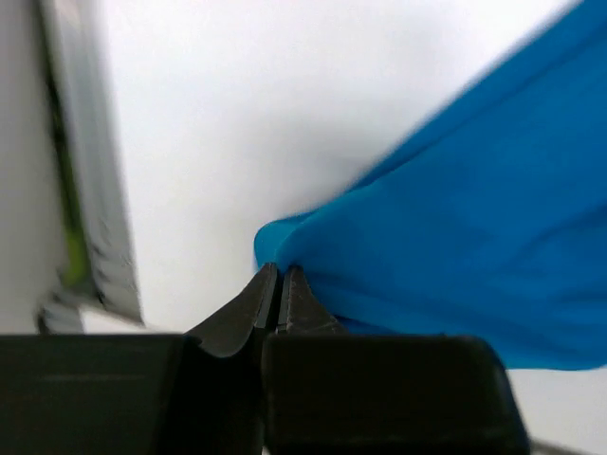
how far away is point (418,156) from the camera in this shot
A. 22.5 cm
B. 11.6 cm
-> A. 22.5 cm
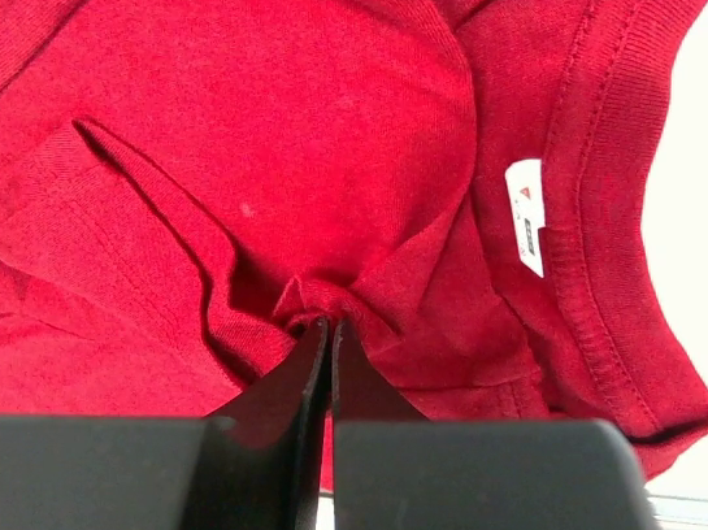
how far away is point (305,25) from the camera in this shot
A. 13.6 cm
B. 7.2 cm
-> A. 13.6 cm
